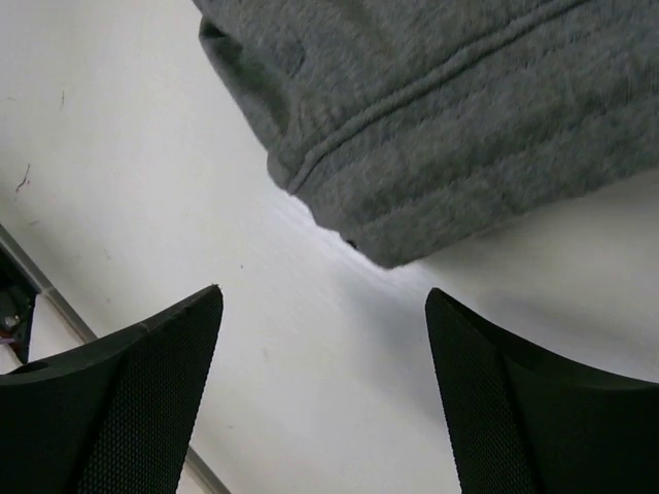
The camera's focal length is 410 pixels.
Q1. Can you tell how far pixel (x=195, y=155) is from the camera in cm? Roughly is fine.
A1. 24

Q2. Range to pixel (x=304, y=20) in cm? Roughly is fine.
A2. 12

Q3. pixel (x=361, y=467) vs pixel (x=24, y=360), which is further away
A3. pixel (x=24, y=360)

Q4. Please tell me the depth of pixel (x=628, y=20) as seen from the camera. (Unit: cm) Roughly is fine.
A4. 9

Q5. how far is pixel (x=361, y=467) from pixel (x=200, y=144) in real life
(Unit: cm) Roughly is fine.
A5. 21

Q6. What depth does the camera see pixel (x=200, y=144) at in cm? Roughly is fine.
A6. 24

